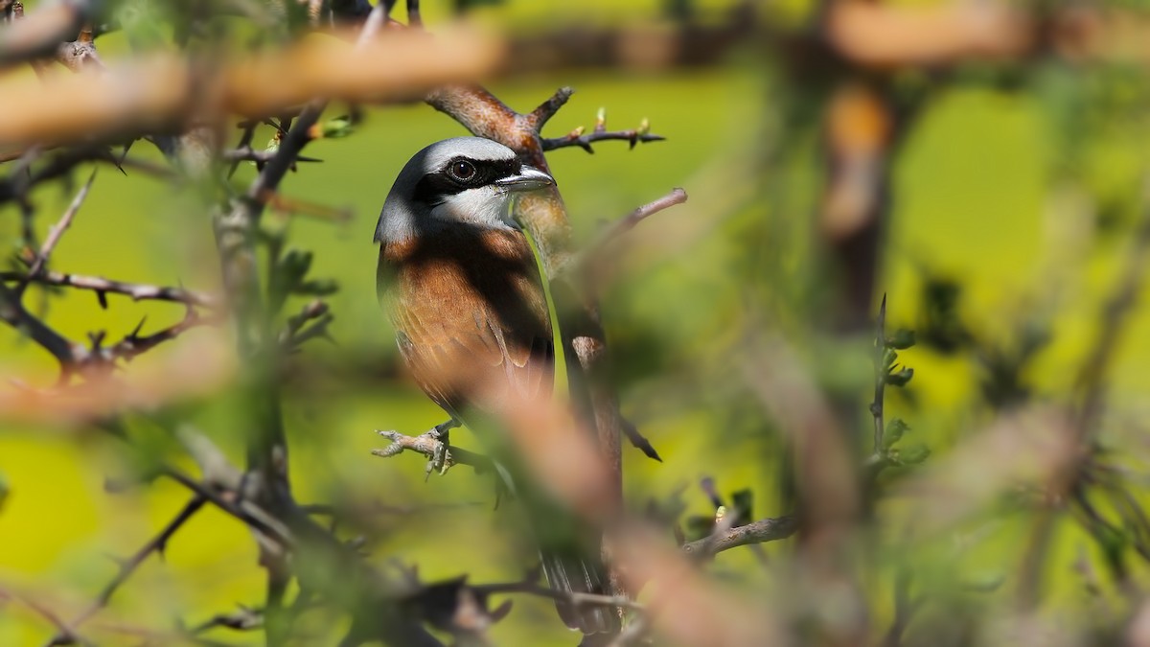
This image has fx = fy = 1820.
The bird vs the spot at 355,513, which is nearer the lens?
the spot at 355,513
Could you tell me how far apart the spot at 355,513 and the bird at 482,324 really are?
9.6 inches
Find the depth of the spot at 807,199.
10.4 inches
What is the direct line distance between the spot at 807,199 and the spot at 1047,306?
1.9 inches
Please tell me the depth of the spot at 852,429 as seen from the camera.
10.3 inches
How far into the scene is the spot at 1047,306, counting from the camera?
11.2 inches
